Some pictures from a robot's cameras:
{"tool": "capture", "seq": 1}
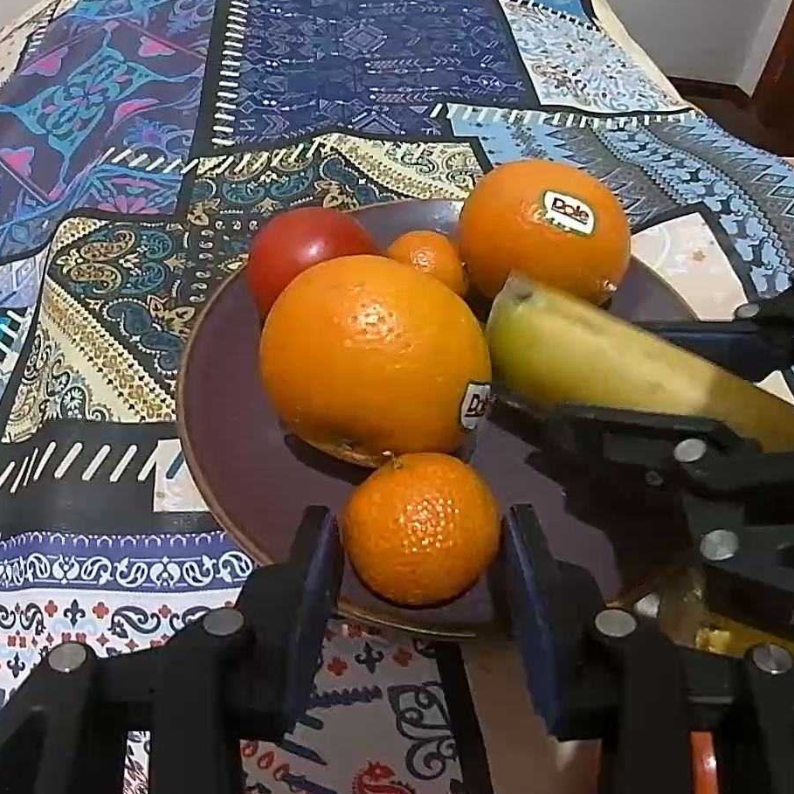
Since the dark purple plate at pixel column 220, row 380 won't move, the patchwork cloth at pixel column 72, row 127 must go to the right in the image to meet it.
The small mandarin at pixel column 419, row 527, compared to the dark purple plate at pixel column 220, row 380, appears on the right side in the image.
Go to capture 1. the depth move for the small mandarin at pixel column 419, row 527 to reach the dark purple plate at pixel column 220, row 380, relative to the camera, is farther
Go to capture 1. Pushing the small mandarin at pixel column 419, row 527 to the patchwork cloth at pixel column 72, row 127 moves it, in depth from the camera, farther
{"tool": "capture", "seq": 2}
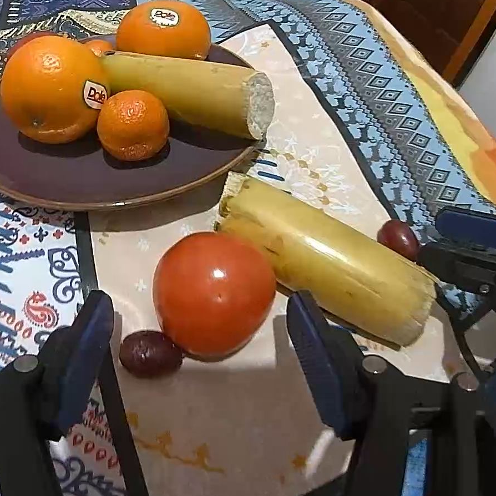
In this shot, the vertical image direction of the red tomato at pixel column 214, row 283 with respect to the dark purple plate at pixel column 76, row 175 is down.
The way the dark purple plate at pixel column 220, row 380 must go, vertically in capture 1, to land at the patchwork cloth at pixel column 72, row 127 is up.
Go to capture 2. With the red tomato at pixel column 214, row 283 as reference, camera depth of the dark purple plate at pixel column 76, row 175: farther.
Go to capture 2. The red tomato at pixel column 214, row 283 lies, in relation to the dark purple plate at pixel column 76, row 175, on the right side of it in the image.
